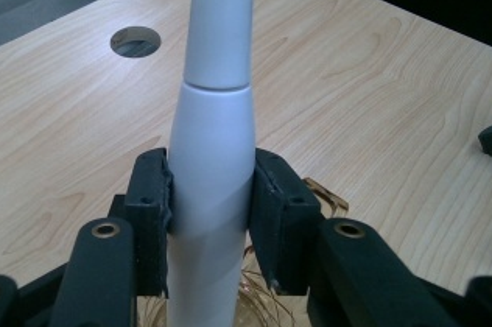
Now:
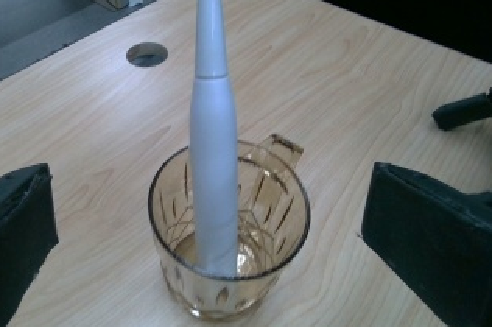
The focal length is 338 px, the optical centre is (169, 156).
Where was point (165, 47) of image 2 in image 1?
[158, 33]
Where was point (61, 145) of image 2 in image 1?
[21, 157]
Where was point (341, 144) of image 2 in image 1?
[373, 168]
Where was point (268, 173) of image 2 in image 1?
hidden
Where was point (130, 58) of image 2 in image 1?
[114, 45]
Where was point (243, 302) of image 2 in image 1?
out of view
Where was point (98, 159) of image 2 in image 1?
[67, 178]
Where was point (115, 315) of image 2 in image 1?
out of view
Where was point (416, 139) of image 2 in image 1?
[465, 165]
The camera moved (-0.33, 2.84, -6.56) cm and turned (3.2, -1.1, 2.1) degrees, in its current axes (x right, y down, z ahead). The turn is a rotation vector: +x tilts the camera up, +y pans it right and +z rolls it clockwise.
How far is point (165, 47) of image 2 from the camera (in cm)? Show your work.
Same point in image 1: (158, 33)
Lens distortion: small
With the camera's turn undone = (158, 33) rotated by (-3.2, 1.1, -2.1) degrees = (161, 54)
Shift in y = 54 - 47 = 7 px, too small to triangulate
Depth by eye ~ 40.6 cm
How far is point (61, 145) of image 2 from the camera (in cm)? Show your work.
Same point in image 1: (21, 157)
Lens distortion: small
With the camera's turn undone = (21, 157) rotated by (-3.2, 1.1, -2.1) degrees = (29, 181)
Shift in y = 181 - 145 = 36 px
Pixels from centre = 181 - 156 = 25 px
Depth = (focal length * move down - pixels from centre * move ahead) / shift = (338 * 2.84 - 25 * (-6.56)) / 36 = (959.92 - (-164)) / 36 = 1123.92 / 36 = 31.2 cm
